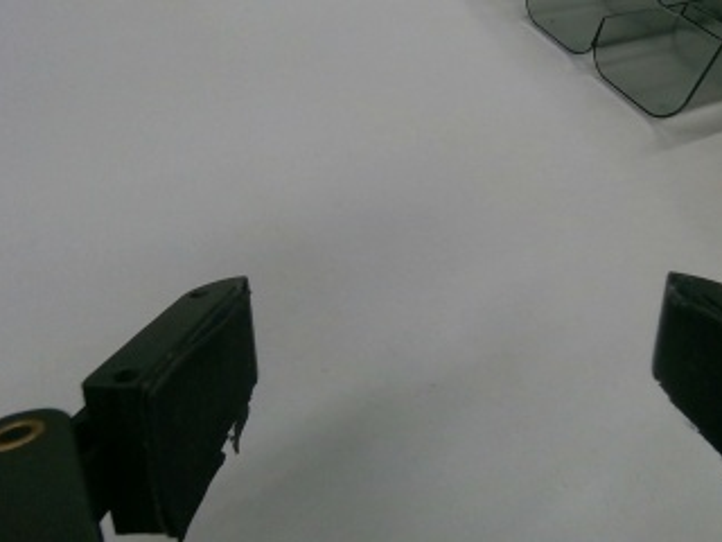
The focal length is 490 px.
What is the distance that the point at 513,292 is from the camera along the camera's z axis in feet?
0.525

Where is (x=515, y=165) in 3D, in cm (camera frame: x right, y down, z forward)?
(6.5, -4.4, 19.9)

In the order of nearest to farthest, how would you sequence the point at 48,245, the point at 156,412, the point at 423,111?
1. the point at 156,412
2. the point at 48,245
3. the point at 423,111

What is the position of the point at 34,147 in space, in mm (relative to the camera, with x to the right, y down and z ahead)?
(-124, -47, 196)

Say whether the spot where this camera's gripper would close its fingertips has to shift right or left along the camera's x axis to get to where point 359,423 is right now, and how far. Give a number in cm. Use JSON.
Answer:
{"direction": "left", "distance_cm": 2.0}

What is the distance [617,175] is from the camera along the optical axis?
0.648ft

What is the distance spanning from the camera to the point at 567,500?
0.396 feet

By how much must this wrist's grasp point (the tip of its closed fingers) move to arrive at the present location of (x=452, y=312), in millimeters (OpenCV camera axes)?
(10, 7, 43)

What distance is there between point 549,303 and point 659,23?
0.146 meters

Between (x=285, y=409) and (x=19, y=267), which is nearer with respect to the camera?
(x=285, y=409)

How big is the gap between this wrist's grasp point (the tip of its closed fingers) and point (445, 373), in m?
0.039

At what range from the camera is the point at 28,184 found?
184mm

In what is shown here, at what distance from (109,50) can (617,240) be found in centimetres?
24.2

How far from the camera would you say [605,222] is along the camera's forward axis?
181mm

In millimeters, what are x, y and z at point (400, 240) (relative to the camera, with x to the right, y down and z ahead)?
(14, -11, 173)

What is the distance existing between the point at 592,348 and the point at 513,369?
0.028 m

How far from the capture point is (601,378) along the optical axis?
0.464 feet

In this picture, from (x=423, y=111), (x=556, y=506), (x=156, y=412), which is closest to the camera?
(x=156, y=412)

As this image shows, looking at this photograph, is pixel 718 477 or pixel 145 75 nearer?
pixel 718 477

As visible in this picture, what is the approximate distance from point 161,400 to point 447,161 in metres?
0.158

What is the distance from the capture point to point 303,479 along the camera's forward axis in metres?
0.124

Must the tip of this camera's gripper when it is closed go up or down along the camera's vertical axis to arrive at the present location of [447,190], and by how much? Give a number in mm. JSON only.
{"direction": "up", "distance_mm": 38}

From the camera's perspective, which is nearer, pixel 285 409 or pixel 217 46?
pixel 285 409

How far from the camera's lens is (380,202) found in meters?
0.184

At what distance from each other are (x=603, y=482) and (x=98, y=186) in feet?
0.626

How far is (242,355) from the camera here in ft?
0.287

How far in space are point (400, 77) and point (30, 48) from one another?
0.172m
